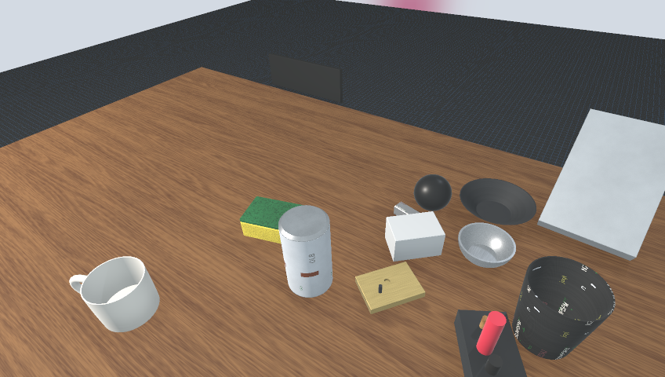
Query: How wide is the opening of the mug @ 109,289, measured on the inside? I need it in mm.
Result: 74
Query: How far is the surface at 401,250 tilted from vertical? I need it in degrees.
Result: 0
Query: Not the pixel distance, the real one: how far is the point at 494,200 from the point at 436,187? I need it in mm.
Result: 130
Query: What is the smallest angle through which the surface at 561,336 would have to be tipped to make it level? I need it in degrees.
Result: 84
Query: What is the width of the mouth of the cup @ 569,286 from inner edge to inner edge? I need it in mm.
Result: 84
